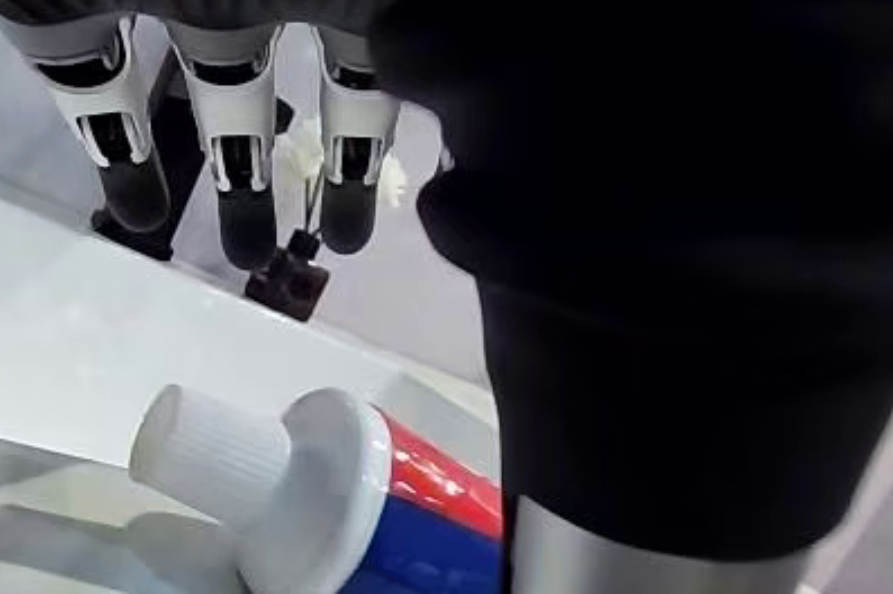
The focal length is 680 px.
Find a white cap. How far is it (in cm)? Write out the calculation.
Position in the image: (214, 455)
Endpoints: (144, 418), (277, 485)
Size in pixels = √((277 - 144)² + (485 - 418)²) = 149 px
Actual size ≈ 2.4 cm
Distance = focal length · actual size / size in pixels = 680 · 2.4 / 149 = 11.0 cm
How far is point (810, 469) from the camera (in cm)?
5.4
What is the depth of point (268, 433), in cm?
11.6
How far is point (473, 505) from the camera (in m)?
0.129
